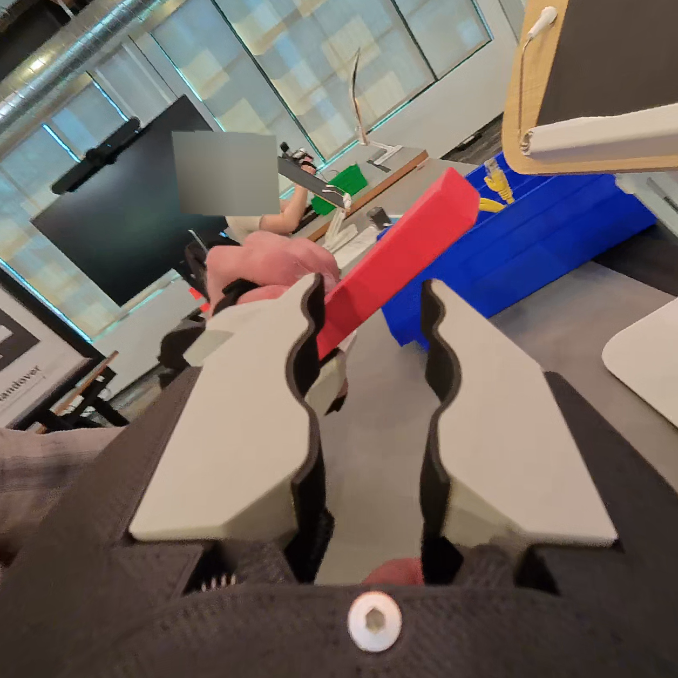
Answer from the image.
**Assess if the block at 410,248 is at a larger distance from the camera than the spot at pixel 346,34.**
no

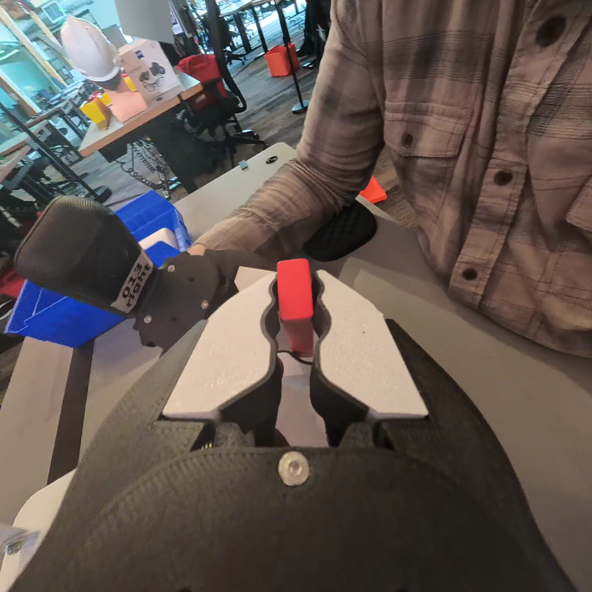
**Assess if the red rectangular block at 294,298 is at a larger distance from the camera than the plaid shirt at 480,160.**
no

